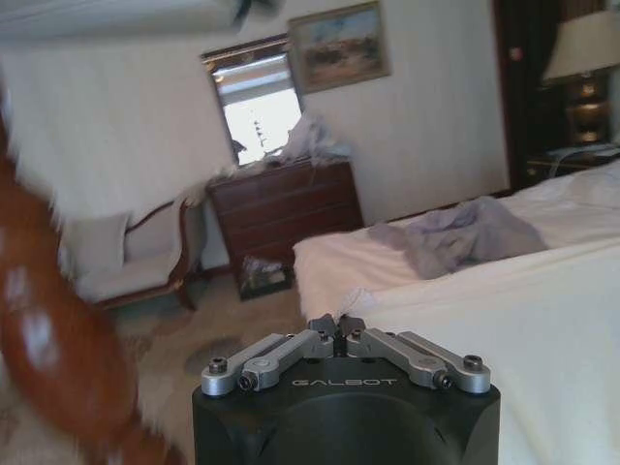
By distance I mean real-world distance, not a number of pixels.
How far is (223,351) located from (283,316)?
44.1 centimetres

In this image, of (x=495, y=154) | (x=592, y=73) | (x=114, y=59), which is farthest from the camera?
(x=495, y=154)

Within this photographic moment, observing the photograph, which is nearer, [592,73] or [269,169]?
[592,73]

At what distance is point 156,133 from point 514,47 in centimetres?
314.9

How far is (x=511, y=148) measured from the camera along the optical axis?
3.476 metres

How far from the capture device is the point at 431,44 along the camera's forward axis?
10.856 ft

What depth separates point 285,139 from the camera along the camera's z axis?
3317 millimetres

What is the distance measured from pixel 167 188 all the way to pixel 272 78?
4.324 ft

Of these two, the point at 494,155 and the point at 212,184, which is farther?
the point at 494,155

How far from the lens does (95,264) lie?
10.307 ft

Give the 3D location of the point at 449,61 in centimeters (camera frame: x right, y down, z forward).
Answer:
(122.1, -156.9, 335.8)

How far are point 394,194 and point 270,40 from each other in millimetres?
1720

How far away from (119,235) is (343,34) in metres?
2.552

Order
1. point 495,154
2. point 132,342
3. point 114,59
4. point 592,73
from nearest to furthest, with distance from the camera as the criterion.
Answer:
1. point 592,73
2. point 132,342
3. point 114,59
4. point 495,154

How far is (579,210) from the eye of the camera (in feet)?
4.370

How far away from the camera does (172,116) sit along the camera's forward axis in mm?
3220

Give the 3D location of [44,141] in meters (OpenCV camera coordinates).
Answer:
(-2.241, -0.808, 3.158)

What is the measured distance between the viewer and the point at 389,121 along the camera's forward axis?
3436mm

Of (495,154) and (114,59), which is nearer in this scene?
(114,59)

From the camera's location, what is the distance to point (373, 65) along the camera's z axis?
3.294m

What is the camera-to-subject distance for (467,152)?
3577mm

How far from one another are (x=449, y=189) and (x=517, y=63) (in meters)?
1.203

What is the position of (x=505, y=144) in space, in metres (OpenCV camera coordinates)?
(1.808, -0.878, 3.554)
